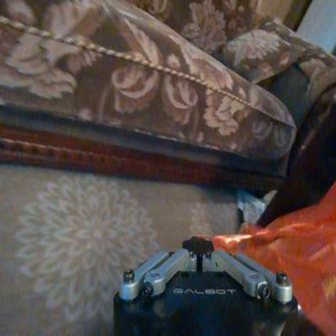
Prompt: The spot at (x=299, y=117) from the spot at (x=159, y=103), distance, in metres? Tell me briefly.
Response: Close to 0.853 metres.

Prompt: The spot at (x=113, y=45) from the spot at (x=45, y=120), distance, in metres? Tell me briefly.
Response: Close to 0.270 metres.

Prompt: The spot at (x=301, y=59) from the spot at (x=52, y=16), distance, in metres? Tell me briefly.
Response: Close to 1.202 metres.

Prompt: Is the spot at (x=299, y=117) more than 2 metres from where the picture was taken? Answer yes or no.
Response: no

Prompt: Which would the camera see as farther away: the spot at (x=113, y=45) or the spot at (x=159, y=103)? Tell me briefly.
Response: The spot at (x=159, y=103) is deeper.

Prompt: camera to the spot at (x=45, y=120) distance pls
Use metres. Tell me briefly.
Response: Close to 0.697 metres.

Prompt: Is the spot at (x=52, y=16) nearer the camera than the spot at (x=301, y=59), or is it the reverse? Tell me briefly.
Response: That would be the spot at (x=52, y=16).

